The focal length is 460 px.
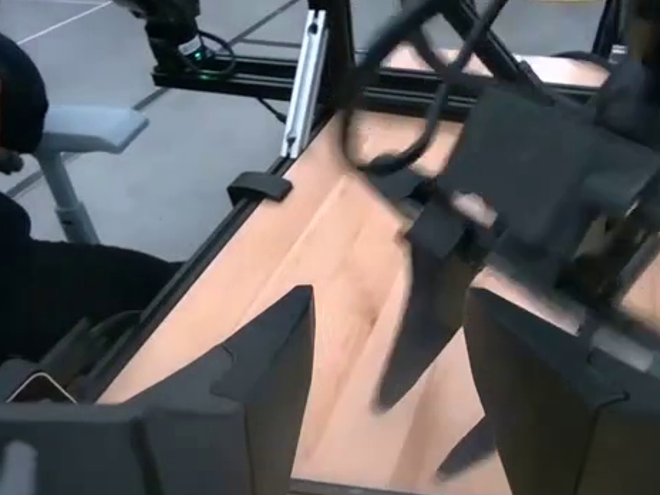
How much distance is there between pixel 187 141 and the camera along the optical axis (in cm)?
217.9

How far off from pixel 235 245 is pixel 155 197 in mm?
1638

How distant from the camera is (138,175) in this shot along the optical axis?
202.9 cm

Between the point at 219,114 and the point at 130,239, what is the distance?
88.5 cm

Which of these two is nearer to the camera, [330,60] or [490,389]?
[490,389]

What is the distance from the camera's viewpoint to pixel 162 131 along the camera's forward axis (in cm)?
227.7

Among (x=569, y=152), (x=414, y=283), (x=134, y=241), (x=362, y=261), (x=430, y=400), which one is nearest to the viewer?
(x=569, y=152)

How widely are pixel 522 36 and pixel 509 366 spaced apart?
265.3cm

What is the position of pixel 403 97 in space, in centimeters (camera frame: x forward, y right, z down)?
(50.8, 8.2, -16.6)

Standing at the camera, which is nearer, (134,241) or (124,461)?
(124,461)

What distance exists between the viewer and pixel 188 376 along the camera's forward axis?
0.065m

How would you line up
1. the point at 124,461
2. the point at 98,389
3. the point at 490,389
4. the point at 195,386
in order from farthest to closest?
1. the point at 98,389
2. the point at 490,389
3. the point at 195,386
4. the point at 124,461

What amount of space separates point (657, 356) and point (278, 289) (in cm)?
25.5

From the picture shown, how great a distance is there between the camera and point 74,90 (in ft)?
8.902

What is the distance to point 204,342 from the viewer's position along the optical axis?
0.328 metres

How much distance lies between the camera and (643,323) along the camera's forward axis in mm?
153

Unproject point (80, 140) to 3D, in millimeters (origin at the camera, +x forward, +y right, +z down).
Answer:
(532, -280, -121)

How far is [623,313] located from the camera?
0.511 feet

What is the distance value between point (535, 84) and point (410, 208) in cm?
31.9

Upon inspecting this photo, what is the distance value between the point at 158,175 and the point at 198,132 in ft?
1.102

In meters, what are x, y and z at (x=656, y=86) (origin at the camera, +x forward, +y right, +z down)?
(0.151, 0.112, -0.055)

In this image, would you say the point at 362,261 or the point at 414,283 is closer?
the point at 414,283

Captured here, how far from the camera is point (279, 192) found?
1.406 ft
